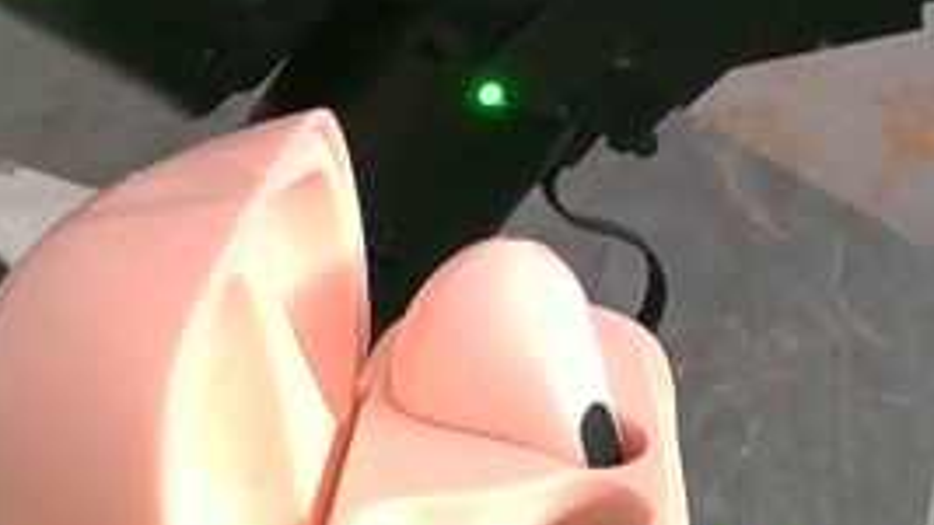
Q: Suppose the lid gets towed away from the salmon-pink earbud @ (494, 351). Which side of the lid is at the back, right or left?
A: right
Q: Approaching the lid to sweep it over to the salmon-pink earbud @ (494, 351): come at it from the right or left, in camera terms?
A: left
